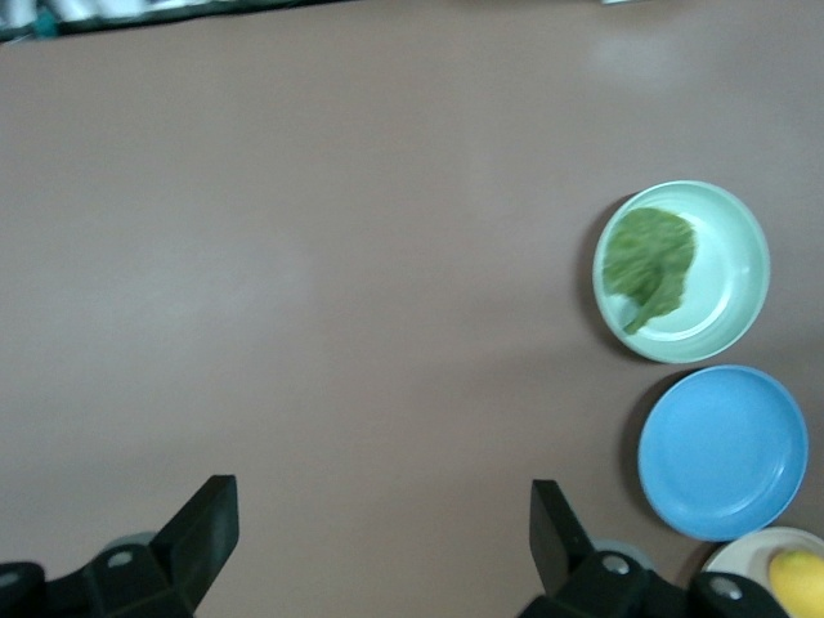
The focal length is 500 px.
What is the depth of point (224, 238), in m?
0.53
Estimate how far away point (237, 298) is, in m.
0.53
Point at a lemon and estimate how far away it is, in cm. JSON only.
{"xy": [801, 581], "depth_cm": 54.5}
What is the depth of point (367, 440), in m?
0.55
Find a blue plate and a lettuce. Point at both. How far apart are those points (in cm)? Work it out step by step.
Blue plate: at (721, 451), depth ≈ 57.1 cm
Lettuce: at (646, 264), depth ≈ 54.6 cm
Difference across the image ≈ 23.5 cm
Depth difference = 57.1 - 54.6 = 2.5 cm
Straight-line distance = sqrt(difference across the image^2 + depth difference^2) = sqrt(23.5^2 + 2.5^2) = 23.6 cm
